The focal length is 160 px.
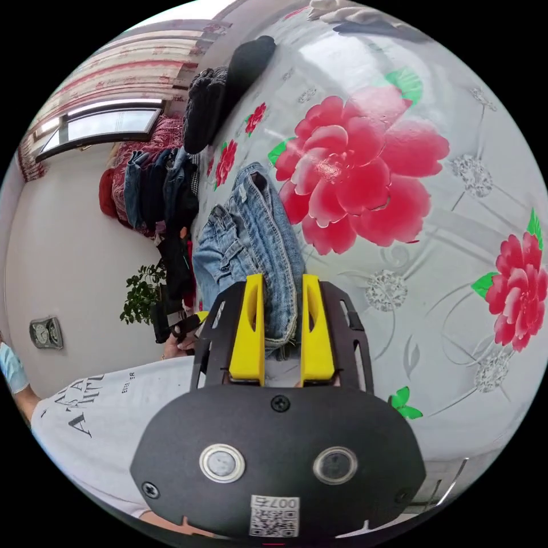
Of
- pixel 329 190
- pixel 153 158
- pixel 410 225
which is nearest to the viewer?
pixel 410 225

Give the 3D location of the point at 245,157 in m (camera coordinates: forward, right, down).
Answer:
(0.264, -0.057, -0.243)

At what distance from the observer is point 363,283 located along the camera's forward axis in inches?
4.71

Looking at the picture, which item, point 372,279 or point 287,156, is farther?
point 287,156

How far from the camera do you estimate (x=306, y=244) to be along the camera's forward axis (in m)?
0.165

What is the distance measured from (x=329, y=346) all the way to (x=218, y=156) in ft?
1.887

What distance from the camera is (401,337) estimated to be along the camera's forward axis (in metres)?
0.094

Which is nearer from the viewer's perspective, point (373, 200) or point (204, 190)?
point (373, 200)

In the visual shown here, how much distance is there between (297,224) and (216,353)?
153 millimetres

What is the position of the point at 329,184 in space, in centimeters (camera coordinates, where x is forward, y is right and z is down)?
(13.6, 5.4, -9.3)

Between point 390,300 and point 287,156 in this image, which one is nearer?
point 390,300

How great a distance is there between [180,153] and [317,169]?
2.456 feet

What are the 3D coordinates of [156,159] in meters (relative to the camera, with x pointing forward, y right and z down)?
(0.475, -0.524, -0.534)

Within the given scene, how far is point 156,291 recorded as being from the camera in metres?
0.846

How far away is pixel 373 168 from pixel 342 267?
0.092m

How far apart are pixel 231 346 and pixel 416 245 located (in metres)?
0.132

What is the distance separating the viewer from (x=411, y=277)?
89 millimetres

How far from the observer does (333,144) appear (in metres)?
0.123

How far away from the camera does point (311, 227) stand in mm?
159

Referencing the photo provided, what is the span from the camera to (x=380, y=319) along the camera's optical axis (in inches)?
4.25

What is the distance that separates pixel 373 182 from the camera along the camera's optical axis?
0.102 metres

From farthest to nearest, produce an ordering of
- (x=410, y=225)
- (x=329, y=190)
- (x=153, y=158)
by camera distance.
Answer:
(x=153, y=158), (x=329, y=190), (x=410, y=225)
